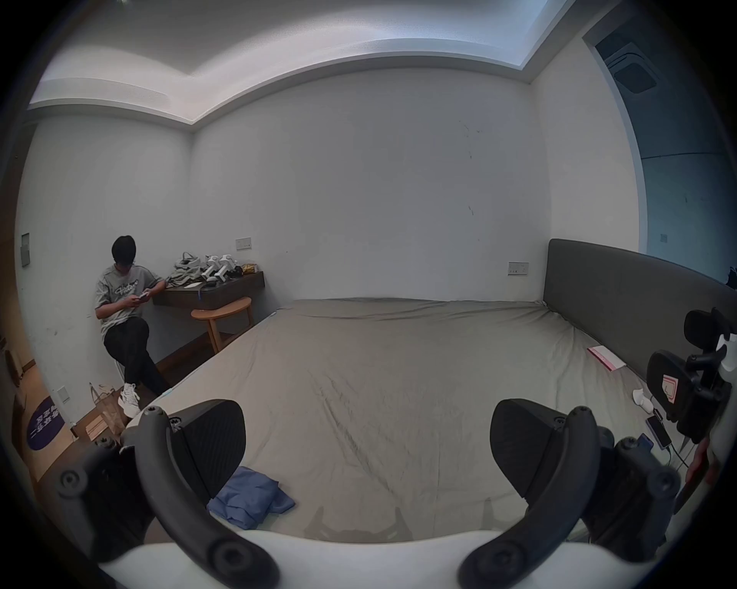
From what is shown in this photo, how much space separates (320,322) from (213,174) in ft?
5.749

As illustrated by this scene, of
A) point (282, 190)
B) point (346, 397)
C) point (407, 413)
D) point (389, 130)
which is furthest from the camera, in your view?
point (282, 190)

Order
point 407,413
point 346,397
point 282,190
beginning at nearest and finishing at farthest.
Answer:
1. point 407,413
2. point 346,397
3. point 282,190

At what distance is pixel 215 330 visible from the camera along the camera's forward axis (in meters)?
1.111

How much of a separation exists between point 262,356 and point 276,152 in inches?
59.05

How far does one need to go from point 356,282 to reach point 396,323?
1.692 ft

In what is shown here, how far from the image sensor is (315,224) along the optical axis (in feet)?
4.912

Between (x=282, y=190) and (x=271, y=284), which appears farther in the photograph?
(x=271, y=284)

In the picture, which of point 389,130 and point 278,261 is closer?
point 389,130

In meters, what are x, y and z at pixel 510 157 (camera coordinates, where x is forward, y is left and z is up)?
(1.122, -1.000, 0.979)

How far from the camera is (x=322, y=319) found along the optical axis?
1.285 m

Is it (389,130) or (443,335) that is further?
(389,130)

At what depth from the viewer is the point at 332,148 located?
4.315ft

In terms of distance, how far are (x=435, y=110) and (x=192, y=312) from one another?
2171 mm

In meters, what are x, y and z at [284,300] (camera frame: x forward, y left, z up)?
(1.720, 0.701, -0.046)

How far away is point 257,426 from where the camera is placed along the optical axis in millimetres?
507

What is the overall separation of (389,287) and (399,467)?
123.2 cm

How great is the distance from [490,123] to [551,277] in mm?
1187

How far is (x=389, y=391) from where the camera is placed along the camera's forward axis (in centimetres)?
67.2

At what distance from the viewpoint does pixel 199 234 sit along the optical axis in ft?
5.532

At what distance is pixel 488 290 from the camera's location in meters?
1.424

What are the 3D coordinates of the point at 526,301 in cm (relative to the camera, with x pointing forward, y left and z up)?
(136.8, -119.3, -5.0)

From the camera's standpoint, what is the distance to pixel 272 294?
5.647 feet
